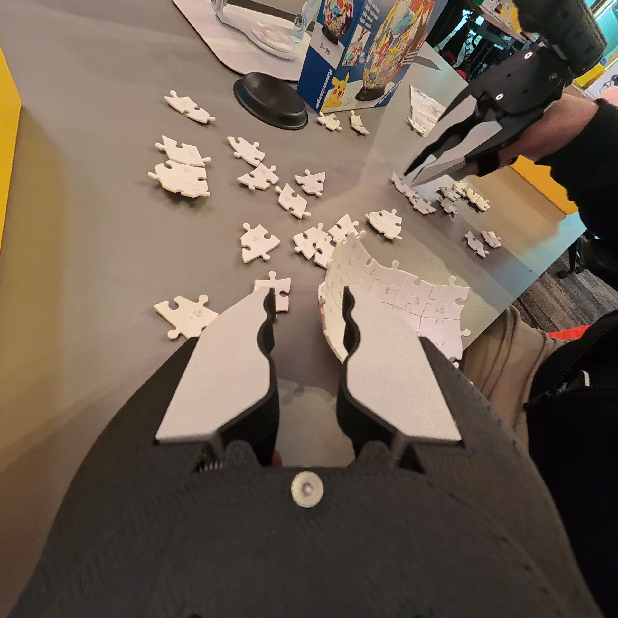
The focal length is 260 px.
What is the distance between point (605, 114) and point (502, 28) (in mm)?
3610

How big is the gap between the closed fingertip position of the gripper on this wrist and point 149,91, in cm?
26.5

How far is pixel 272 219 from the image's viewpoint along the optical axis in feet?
0.76

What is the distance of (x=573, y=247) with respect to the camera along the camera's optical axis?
208.1cm

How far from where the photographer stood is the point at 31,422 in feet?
0.39

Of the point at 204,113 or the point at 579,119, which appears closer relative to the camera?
the point at 204,113

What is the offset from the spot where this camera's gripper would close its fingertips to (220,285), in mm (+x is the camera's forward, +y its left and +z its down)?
(40, 63, -7)

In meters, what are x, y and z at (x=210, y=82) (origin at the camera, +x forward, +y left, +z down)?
(0.285, 0.108, -0.248)

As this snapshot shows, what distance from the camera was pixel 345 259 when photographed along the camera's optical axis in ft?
0.61

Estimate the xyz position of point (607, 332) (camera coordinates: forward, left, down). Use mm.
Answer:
(262, -302, 24)

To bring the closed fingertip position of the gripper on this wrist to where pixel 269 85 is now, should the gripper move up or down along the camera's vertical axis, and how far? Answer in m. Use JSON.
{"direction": "up", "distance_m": 0.253}

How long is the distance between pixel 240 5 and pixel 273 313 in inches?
22.10

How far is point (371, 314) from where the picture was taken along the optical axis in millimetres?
103

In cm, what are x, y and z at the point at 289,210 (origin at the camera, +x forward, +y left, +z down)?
(24.4, 1.8, -9.3)

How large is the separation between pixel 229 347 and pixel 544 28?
35.6 centimetres

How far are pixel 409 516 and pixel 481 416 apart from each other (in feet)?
0.11

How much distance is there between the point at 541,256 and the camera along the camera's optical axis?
1.364 feet

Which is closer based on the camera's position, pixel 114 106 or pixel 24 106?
pixel 24 106

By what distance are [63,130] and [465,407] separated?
29.7 cm

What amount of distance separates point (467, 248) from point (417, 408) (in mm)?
342

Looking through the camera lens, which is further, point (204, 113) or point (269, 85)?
point (269, 85)

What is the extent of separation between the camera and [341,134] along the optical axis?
347 millimetres

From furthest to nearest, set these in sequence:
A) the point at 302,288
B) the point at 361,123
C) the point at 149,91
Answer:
the point at 361,123 → the point at 149,91 → the point at 302,288

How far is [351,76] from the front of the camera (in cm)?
33.2

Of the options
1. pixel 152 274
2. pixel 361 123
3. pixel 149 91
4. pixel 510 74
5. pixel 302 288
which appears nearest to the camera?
pixel 152 274

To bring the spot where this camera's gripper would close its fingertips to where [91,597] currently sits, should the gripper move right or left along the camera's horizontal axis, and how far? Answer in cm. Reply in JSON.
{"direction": "left", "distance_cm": 3.2}

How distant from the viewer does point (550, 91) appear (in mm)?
254
